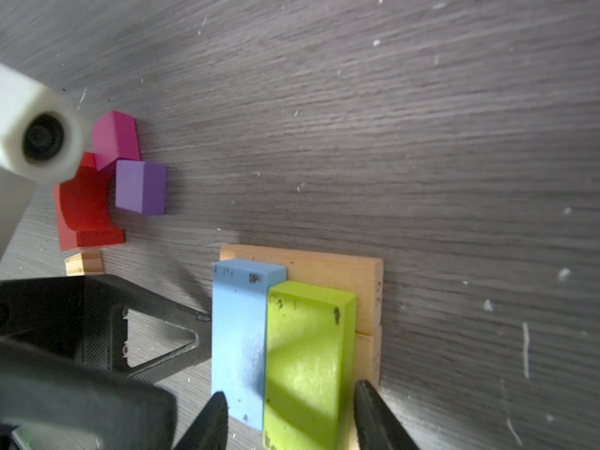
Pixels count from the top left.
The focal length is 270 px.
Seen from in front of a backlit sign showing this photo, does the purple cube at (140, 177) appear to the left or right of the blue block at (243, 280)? left
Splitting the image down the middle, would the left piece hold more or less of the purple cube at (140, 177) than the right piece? more
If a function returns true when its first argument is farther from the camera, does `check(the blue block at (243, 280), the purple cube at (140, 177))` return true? no
